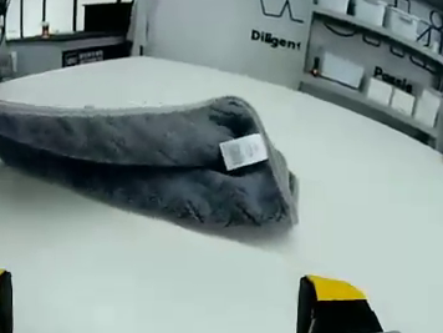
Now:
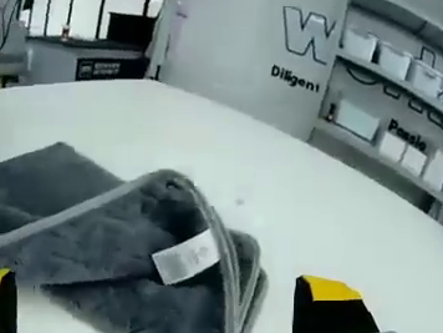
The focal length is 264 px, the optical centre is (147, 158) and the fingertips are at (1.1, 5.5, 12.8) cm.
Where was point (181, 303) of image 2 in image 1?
[243, 185]
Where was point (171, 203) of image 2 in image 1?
[232, 115]
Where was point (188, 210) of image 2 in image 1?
[245, 118]
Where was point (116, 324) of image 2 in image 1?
[188, 212]
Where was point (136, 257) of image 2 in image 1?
[208, 146]
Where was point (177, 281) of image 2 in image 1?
[239, 166]
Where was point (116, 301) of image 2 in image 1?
[188, 191]
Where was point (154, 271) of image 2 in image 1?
[220, 158]
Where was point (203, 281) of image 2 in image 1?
[258, 169]
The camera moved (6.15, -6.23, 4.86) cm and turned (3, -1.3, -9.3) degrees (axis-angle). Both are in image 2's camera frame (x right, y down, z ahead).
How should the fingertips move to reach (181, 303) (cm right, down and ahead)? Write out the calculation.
Same point in image 1: (243, 185)
Lens distortion: too large to triangulate
Estimated depth ~ 18.6 cm
Right of the camera ~ 2.7 cm
Down from the camera ~ 11.5 cm
Offset = (right, down, depth) - fingertips = (2.7, 11.5, 18.6) - (1.1, 5.5, 12.8) = (1.6, 6.0, 5.8) cm
Is that point where the fingertips would close? no
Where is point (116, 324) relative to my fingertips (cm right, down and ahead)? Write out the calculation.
Same point in image 1: (188, 212)
Lens distortion: too large to triangulate
Estimated depth ~ 17.8 cm
Right of the camera ~ -2.5 cm
Down from the camera ~ 13.1 cm
Offset = (right, down, depth) - fingertips = (-2.5, 13.1, 17.8) - (1.1, 5.5, 12.8) = (-3.6, 7.6, 5.0) cm
Is that point where the fingertips would close? no
